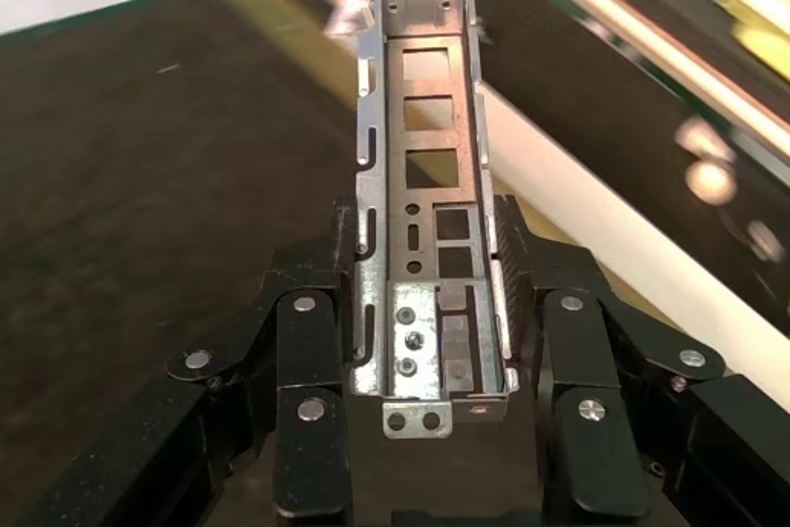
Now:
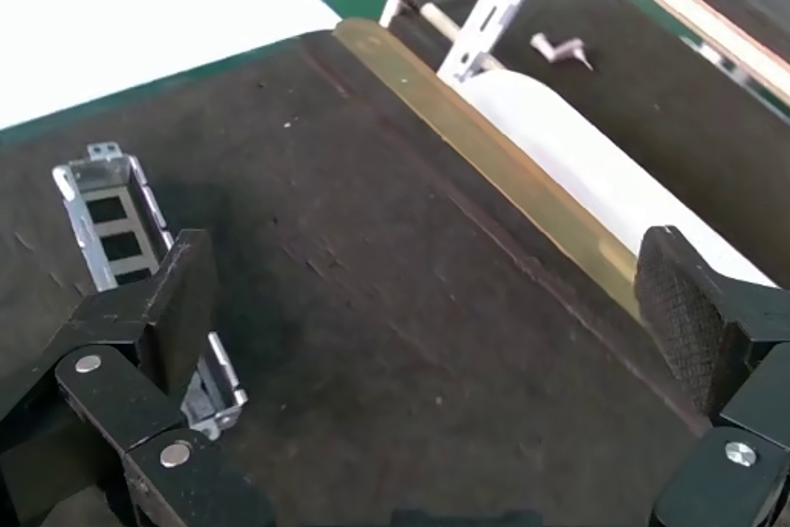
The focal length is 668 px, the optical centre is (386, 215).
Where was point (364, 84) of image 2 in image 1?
[245, 32]
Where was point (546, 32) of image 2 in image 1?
hidden
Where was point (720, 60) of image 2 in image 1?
[610, 37]
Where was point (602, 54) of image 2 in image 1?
[500, 30]
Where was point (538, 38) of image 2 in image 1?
hidden
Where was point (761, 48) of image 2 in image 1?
[635, 13]
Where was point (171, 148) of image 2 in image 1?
[47, 89]
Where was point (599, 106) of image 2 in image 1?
[495, 78]
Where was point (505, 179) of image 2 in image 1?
hidden
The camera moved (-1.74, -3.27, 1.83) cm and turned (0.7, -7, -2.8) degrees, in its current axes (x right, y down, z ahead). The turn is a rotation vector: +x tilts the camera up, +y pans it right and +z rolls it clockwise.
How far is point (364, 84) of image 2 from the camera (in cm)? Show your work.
In image 1: (245, 32)
Lens distortion: small
With the camera's turn undone = (245, 32) rotated by (-0.7, 7, 2.8) degrees = (337, 39)
Disparity in y = 39 − 84 = -45 px
Pixels from centre = 39 − 215 = -176 px
Depth = (focal length × move down − pixels from centre × move ahead) / disparity = (668 × (-3.27) − (-176) × 1.83) / (-45) = (-2184.36 − (-322.08)) / (-45) = -1862.28 / (-45) = 41.4 cm
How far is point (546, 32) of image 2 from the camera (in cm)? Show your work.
In image 1: hidden, so can't triangulate
Depth ≈ 133.1 cm
